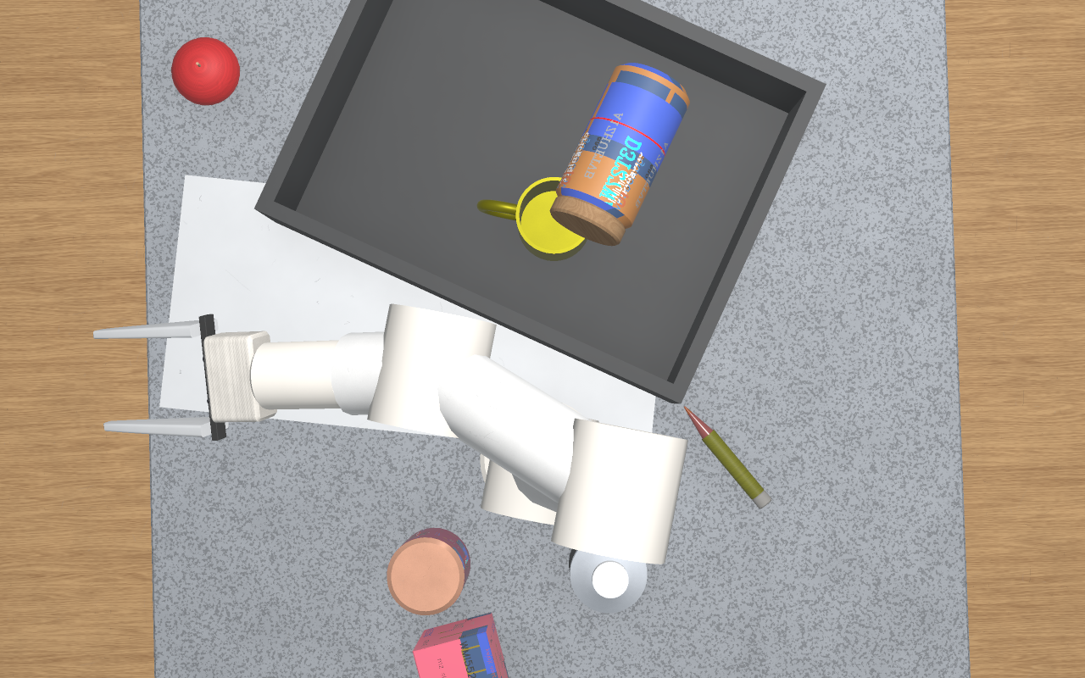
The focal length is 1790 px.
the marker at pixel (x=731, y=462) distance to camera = 162 centimetres.
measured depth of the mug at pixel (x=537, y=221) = 164 centimetres.
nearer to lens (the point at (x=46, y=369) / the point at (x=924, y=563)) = The point at (x=924, y=563).
